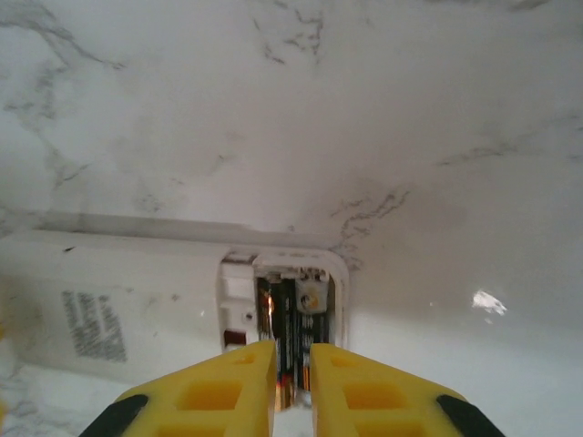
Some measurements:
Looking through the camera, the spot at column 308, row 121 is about 100 mm away.
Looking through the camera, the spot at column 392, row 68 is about 91 mm away.
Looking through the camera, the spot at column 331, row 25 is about 91 mm away.
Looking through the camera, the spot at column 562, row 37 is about 80 mm away.
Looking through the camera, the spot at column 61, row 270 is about 117 mm away.
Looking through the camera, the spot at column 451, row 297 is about 103 mm away.
